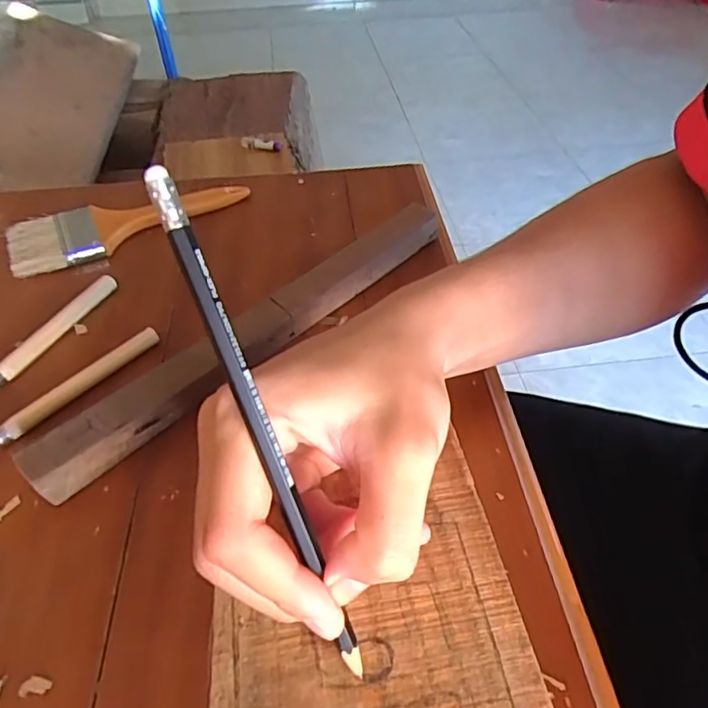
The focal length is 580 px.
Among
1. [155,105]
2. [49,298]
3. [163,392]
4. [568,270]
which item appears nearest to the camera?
[568,270]

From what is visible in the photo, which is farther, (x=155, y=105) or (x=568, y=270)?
(x=155, y=105)

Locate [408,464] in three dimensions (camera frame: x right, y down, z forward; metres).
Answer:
(0.018, 0.036, 0.187)

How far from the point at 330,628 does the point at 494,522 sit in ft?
0.415

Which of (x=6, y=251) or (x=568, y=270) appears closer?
(x=568, y=270)

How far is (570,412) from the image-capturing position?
510mm

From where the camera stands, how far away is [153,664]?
240 millimetres

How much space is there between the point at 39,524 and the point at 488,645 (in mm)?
222

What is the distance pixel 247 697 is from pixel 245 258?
12.18 inches

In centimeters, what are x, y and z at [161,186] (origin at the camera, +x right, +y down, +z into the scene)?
(-5.6, -4.8, 16.7)

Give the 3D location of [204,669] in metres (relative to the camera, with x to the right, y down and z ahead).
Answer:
(-0.062, 0.130, 0.238)

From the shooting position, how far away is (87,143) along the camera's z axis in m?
1.228

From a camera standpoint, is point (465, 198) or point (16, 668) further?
point (465, 198)

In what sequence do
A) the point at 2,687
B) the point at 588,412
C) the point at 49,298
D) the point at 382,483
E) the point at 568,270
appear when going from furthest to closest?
the point at 588,412 > the point at 49,298 > the point at 568,270 > the point at 2,687 > the point at 382,483

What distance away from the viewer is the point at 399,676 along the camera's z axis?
20.0cm

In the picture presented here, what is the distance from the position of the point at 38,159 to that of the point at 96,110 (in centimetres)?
25.2

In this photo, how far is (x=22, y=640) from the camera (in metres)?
0.248

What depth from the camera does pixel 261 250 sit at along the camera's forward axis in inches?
17.70

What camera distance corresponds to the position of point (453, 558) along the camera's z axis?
0.230 meters

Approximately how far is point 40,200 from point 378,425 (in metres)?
0.472

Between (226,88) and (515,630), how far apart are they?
1.384m

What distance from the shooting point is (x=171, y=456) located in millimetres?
314

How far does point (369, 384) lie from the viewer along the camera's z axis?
0.667 feet
